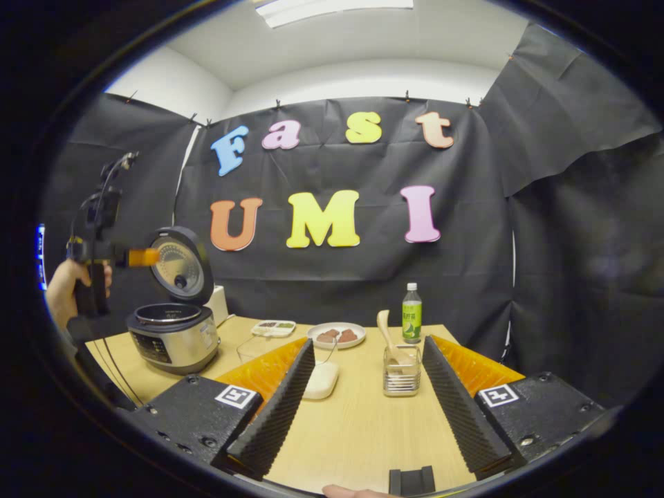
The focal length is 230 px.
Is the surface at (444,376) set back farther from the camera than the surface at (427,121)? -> no
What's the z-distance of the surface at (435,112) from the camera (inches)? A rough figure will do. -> 35 inches
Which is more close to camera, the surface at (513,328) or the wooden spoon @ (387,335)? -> the wooden spoon @ (387,335)
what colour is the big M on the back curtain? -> Yellow
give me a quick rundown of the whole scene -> A gripper with two dark ribbed jaws reaches over a light wooden table holding an open cooking appliance, a plate of food, a utensil holder and a drink bottle. Black curtains hang around the table, with colourful letters spelling "Fast UMI" on the back one. Part of a person's hand and some equipment show on the left.
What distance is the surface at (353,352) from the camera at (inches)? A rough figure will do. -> 22 inches
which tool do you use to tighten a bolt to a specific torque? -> A torque wrench
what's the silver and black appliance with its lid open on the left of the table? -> A rice cooker
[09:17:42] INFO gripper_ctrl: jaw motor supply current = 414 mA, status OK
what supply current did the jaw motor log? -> 414 mA
